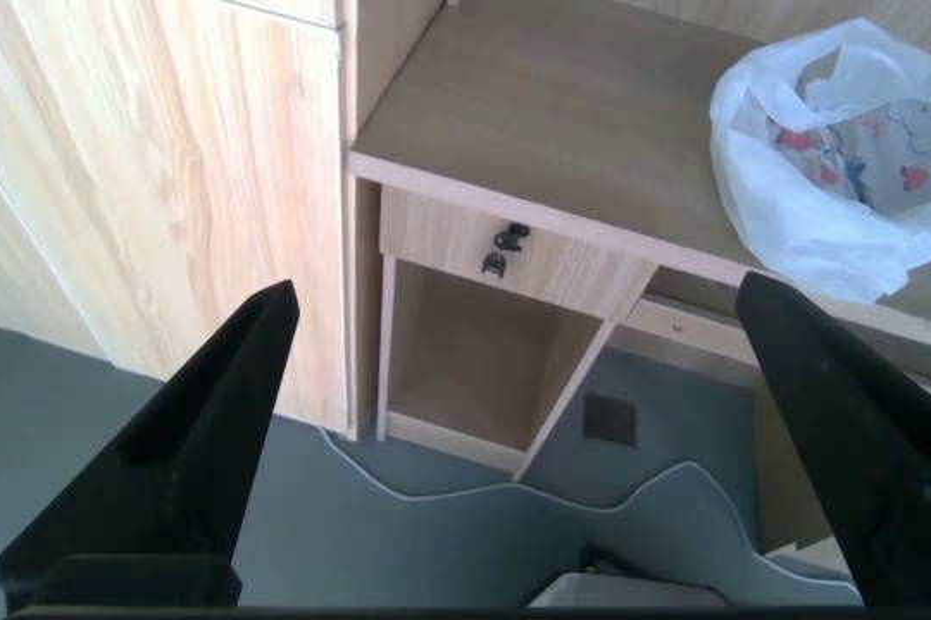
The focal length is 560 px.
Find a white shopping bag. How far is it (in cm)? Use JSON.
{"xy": [859, 161], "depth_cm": 63.8}
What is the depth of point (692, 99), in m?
0.68
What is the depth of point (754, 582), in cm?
105.6
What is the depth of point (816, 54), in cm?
60.5
